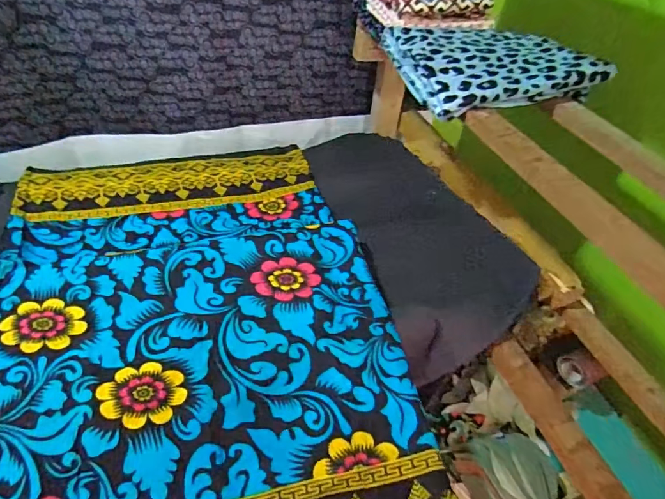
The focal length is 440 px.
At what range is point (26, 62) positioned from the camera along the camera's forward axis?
762 mm

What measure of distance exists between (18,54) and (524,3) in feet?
3.272

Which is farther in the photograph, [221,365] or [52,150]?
[52,150]

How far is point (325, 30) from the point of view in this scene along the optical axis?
89.9 centimetres

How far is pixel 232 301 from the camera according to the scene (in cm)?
54.6

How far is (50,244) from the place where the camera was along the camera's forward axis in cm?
61.7

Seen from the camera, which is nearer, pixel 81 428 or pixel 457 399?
pixel 81 428

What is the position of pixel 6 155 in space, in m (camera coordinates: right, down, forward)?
(-0.647, -0.186, 0.829)

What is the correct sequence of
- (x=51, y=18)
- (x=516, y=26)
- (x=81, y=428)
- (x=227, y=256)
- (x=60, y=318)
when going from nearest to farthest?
(x=81, y=428), (x=60, y=318), (x=227, y=256), (x=51, y=18), (x=516, y=26)

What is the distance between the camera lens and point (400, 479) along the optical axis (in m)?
0.446

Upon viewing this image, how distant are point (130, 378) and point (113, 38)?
2.110 ft

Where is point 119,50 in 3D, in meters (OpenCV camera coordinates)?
(-0.402, -0.374, 0.798)

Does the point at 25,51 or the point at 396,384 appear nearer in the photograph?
the point at 396,384

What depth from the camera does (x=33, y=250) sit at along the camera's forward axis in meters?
0.604

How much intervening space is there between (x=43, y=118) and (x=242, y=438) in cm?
75.0

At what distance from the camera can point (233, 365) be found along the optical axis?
0.499m

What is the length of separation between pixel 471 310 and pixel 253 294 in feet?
0.992

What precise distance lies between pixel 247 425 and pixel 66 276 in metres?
0.292

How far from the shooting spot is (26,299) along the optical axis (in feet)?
1.639

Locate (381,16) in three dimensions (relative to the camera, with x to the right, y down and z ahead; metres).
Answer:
(0.080, -0.384, 0.723)

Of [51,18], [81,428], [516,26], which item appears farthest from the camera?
[516,26]

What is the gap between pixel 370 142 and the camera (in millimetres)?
939

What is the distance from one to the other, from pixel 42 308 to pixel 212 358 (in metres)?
0.208
